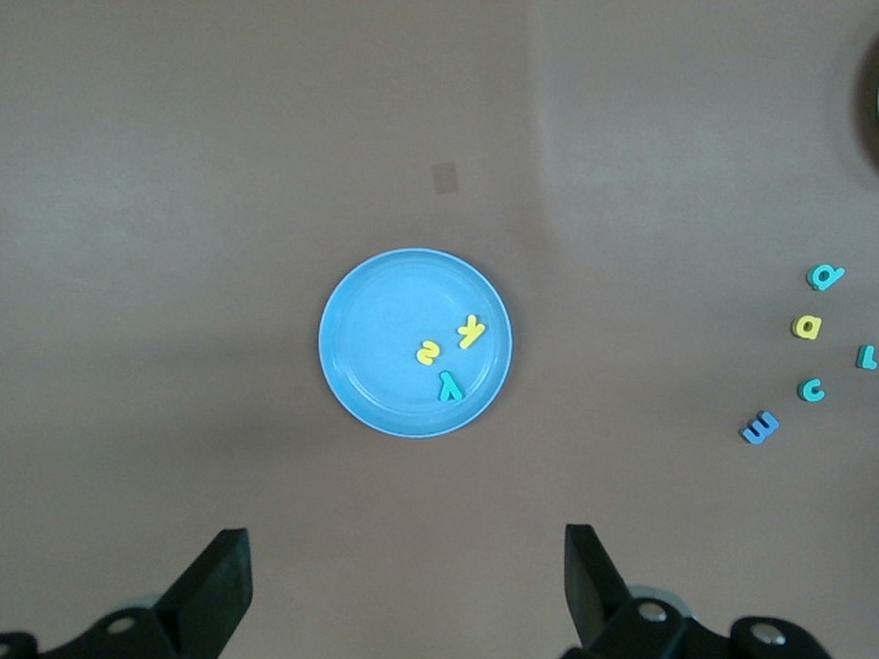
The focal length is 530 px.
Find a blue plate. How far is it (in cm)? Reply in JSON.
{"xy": [407, 298], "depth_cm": 55.9}
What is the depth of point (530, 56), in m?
0.526
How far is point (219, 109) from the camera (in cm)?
53.1
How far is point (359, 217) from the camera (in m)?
0.550
